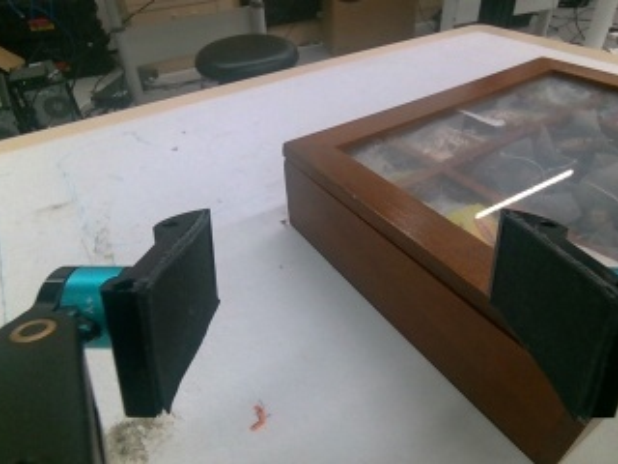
| the tiny reddish scrap at (x=261, y=416) camera range | 18.4 centimetres |
| the surface at (x=599, y=89) depth value | 30.9 centimetres |
| the surface at (x=267, y=393) range from camera | 19.2 centimetres |
| the surface at (x=311, y=420) depth (from camera) | 18.1 centimetres |
| camera distance the surface at (x=601, y=39) minus the surface at (x=416, y=70) | 143.3 centimetres |
